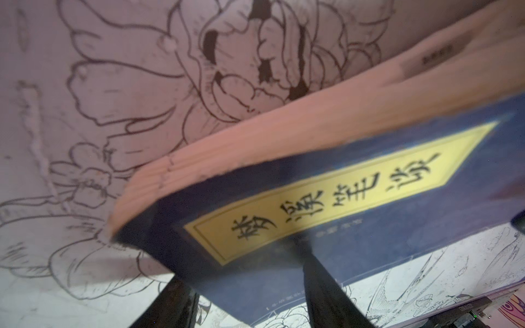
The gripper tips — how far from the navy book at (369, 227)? roughly 59 mm
